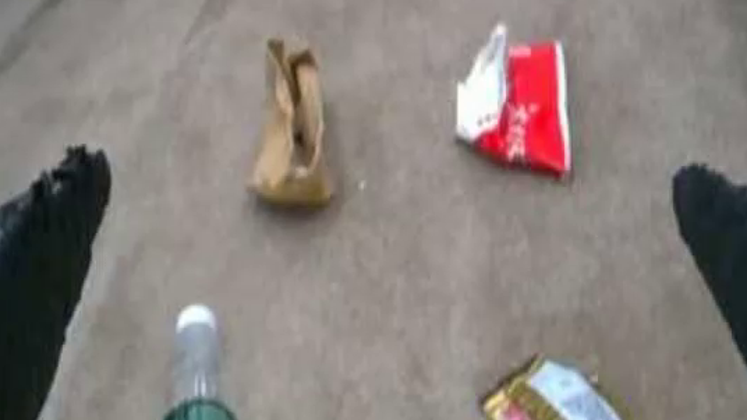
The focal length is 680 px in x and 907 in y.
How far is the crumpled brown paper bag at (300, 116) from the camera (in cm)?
64.2
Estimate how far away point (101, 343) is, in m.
0.613
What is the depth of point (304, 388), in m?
0.532
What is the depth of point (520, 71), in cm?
68.6
